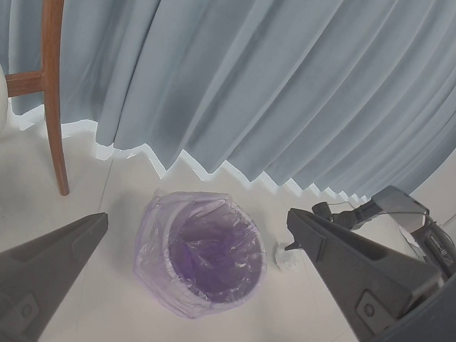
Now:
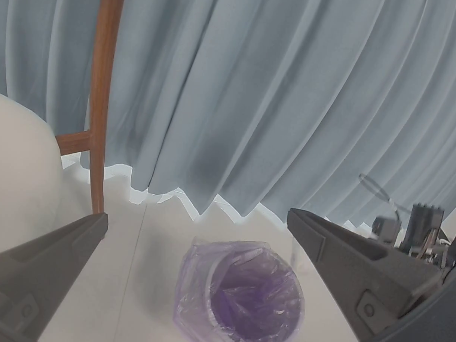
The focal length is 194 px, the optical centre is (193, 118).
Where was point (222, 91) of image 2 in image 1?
[189, 41]
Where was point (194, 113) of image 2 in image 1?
[158, 62]
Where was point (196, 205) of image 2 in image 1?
[162, 160]
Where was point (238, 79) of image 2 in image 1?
[205, 29]
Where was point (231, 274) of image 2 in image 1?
[193, 226]
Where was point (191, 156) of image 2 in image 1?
[157, 110]
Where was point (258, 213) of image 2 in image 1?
[225, 171]
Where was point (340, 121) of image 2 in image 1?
[309, 82]
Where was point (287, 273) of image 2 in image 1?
[248, 226]
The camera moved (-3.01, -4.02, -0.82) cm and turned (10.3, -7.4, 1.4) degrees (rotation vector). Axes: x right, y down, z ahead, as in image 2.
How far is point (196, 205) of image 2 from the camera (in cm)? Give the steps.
Match in image 1: (162, 160)
Lens distortion: small
Without the rotation = (162, 160) rotated by (-10.3, 7.4, -1.4) degrees = (188, 198)
Shift in x = 188 - 196 = -8 px, too small to triangulate
Depth ≈ 66.9 cm
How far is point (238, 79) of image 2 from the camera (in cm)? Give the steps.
Match in image 1: (205, 29)
Lens distortion: too large to triangulate
Depth ≈ 53.0 cm
